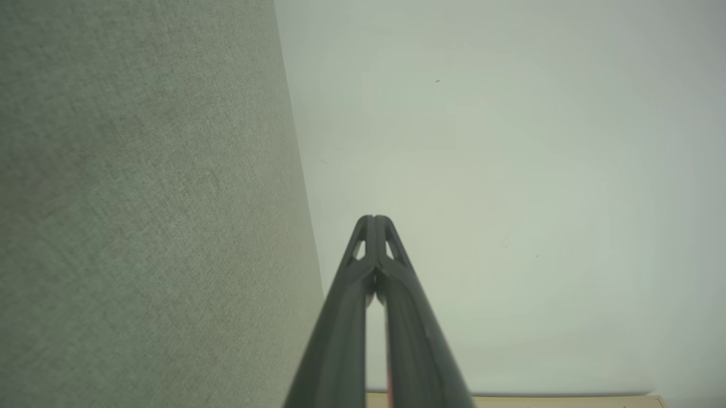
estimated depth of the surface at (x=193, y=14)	18 centimeters
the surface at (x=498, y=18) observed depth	45 centimeters
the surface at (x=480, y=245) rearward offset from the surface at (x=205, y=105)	45 centimeters
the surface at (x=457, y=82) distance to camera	50 centimeters
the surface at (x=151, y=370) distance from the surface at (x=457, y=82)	56 centimeters
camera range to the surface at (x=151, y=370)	15 centimeters
